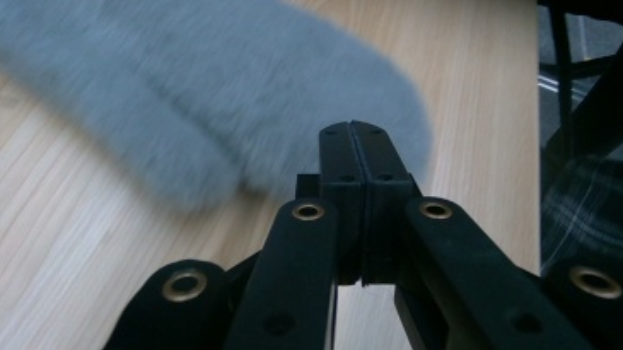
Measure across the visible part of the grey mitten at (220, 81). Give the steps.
Real size ≈ 16.6 cm
Endpoints: (24, 81), (408, 81)
Apparent size = 408 - 24 = 384 px
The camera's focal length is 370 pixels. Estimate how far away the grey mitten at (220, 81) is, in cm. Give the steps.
Depth = focal length · real size / apparent size = 370 · 16.6 / 384 = 16.0 cm
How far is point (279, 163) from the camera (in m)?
0.146
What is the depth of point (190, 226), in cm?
13.3
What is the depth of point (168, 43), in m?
0.161
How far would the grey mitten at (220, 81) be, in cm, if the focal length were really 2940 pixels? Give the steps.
Depth = focal length · real size / apparent size = 2940 · 16.6 / 384 = 127.1 cm
